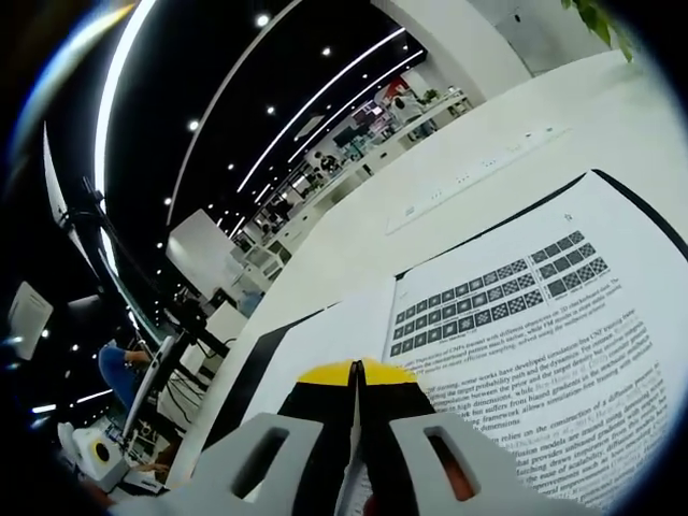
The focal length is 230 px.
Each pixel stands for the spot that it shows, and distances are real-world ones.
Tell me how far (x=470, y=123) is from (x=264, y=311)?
0.72 meters

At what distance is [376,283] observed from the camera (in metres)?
0.22

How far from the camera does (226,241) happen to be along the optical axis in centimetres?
424.8

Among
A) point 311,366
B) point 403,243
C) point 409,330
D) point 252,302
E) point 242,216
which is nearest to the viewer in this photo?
point 409,330

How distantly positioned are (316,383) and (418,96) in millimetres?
7396

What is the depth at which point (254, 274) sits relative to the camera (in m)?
3.26

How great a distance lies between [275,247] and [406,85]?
605.0 centimetres

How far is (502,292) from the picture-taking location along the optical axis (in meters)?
0.10

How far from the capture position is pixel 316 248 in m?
0.58

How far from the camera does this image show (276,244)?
3061 millimetres

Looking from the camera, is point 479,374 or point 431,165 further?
point 431,165

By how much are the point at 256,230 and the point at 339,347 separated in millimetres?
5460

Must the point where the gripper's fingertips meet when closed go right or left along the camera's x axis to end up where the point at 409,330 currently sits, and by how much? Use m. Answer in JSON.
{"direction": "right", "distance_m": 0.032}

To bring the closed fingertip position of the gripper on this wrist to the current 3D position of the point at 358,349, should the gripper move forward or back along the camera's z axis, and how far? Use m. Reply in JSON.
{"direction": "forward", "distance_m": 0.032}

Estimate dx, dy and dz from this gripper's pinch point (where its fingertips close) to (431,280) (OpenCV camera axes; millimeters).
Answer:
(52, -50, 30)

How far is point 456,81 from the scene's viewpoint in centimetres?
182.5

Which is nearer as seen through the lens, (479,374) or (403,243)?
(479,374)

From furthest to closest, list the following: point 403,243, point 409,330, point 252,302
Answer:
1. point 252,302
2. point 403,243
3. point 409,330

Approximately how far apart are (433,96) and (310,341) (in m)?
5.66

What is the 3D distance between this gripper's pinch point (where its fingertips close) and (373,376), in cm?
3.9

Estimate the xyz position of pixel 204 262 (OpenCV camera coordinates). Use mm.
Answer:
(-2860, -9, 3740)

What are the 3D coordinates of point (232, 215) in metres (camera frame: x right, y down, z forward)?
(-3.002, -1.198, 5.054)

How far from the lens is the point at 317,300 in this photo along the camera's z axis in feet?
1.01

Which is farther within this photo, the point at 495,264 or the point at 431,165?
the point at 431,165

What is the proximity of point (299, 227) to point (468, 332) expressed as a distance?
2.61 m

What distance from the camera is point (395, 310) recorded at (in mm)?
163

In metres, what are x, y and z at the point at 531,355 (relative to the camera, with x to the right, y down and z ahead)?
(0.075, 0.038, 0.067)
